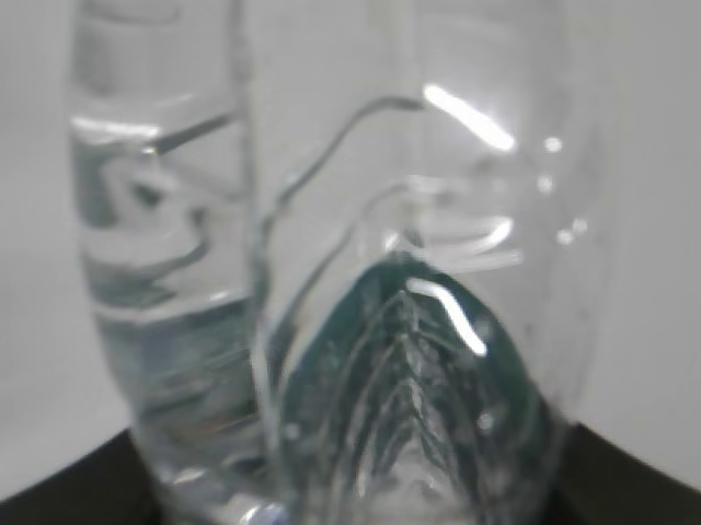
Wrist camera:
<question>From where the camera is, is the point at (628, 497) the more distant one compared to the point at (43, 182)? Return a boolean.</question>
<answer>false</answer>
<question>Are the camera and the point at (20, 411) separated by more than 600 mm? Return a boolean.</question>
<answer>false</answer>
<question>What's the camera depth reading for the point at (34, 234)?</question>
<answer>250 mm from the camera.</answer>
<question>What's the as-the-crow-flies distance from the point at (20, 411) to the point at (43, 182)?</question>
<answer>Straight line: 106 mm.</answer>
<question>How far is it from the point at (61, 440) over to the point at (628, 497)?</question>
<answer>~285 mm</answer>
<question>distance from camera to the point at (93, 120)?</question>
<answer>About 276 mm.</answer>
